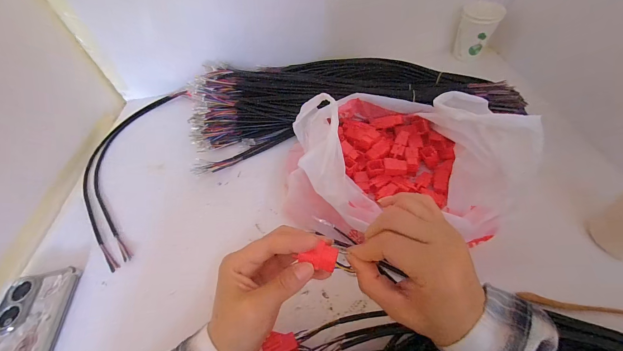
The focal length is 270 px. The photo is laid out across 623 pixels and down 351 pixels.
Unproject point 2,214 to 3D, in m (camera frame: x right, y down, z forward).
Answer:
(-0.394, 0.050, 0.346)

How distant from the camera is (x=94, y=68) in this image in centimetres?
50.8

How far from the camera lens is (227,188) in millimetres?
411

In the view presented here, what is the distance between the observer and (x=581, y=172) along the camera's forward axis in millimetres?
409

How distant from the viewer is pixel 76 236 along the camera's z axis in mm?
370

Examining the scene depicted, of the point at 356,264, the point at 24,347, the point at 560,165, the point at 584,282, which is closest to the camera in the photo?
the point at 356,264

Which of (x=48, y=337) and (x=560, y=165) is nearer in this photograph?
(x=48, y=337)

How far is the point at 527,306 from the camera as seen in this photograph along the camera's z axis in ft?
0.633

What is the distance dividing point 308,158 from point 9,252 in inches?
15.70

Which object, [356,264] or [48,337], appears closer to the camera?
[356,264]

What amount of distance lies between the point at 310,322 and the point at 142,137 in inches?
16.69

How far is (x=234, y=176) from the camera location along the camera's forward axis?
1.395 feet

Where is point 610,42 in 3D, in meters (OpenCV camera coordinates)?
(0.432, -0.191, 0.390)

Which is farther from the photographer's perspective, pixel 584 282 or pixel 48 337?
pixel 584 282

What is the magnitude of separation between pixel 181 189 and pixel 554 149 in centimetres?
61.6

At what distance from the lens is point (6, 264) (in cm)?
33.8

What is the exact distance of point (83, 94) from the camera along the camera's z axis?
491 mm

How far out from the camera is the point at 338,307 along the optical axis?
0.295 metres

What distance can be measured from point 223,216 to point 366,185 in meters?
0.204

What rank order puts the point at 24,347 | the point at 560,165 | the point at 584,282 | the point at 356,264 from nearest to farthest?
the point at 356,264 < the point at 24,347 < the point at 584,282 < the point at 560,165

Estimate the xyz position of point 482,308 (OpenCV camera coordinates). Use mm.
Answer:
(115, 89, 182)

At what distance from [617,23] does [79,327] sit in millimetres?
796

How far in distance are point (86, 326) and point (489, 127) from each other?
48.5cm
